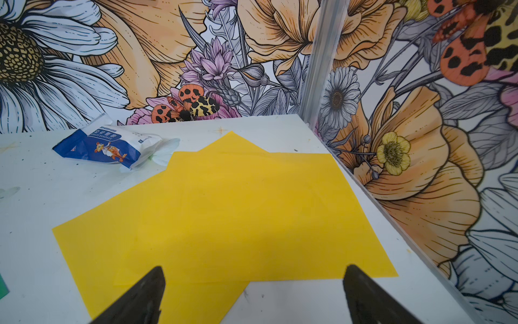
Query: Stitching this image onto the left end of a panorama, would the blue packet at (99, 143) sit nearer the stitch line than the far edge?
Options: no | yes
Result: no
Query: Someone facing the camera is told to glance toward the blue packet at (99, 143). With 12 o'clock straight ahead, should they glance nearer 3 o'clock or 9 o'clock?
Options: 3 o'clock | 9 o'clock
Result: 3 o'clock
